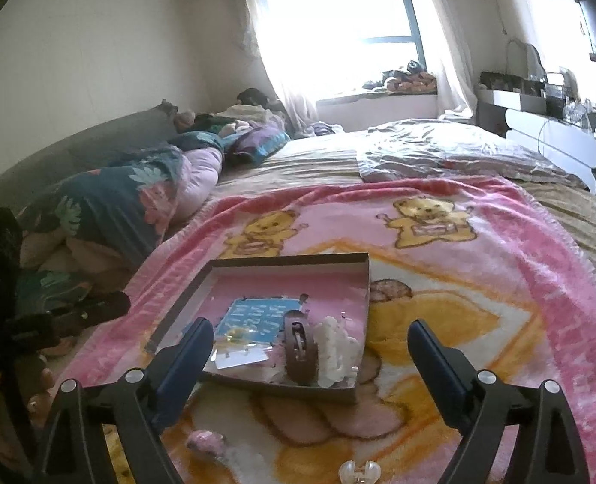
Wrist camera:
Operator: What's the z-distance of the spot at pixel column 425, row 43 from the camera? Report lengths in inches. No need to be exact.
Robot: 84 inches
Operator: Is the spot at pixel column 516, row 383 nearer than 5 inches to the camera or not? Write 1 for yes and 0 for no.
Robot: 0
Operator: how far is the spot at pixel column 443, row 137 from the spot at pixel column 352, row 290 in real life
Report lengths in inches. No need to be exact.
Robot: 43 inches
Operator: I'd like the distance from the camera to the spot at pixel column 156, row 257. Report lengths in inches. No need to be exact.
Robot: 23 inches
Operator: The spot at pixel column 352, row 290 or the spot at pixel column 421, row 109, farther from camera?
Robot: The spot at pixel column 421, row 109
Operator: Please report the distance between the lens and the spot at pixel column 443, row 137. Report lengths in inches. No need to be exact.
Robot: 42 inches
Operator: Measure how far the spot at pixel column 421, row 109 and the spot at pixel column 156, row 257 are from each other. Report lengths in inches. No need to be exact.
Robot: 108 inches
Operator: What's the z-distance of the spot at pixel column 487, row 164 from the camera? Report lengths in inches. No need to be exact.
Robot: 25 inches
